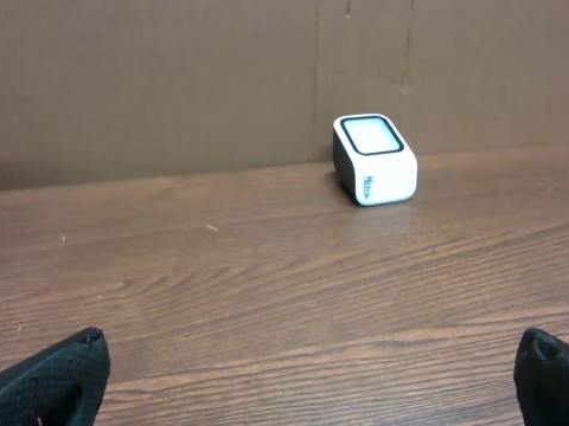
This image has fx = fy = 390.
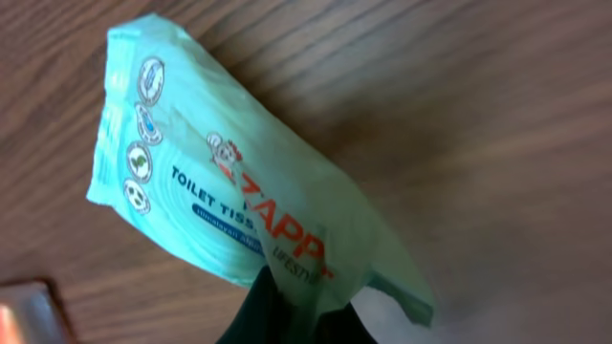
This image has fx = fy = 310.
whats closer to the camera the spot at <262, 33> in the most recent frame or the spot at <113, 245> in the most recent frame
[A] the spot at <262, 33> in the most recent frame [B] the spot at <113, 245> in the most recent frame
[A] the spot at <262, 33> in the most recent frame

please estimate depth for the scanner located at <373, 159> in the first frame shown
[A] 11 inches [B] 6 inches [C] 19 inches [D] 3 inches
[C] 19 inches

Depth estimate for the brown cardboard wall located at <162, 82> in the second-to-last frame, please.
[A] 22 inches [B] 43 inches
[A] 22 inches

